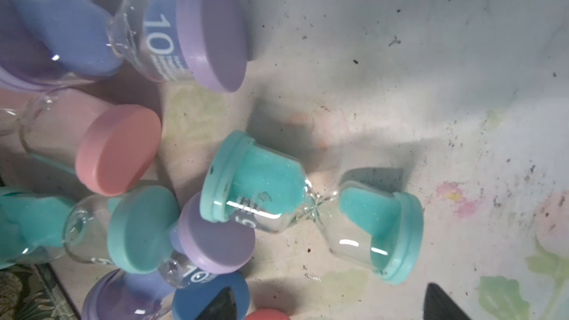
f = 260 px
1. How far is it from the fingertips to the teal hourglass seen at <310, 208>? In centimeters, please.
7.0 centimetres.
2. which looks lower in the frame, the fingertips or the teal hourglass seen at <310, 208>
The fingertips.
